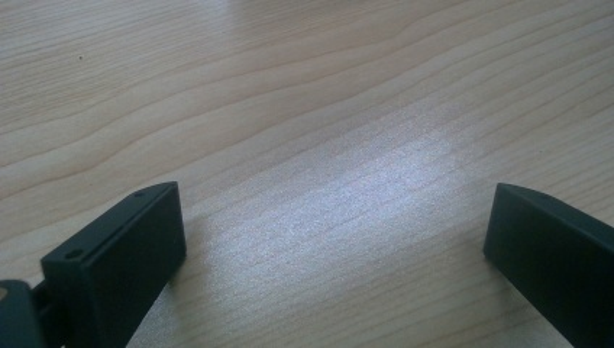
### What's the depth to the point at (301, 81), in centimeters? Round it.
13cm

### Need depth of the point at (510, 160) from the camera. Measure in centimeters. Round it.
11cm

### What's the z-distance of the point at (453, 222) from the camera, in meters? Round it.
0.10m

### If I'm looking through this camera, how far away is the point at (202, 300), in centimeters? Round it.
9cm

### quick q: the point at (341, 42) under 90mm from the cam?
no

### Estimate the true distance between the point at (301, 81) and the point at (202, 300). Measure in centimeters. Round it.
9cm

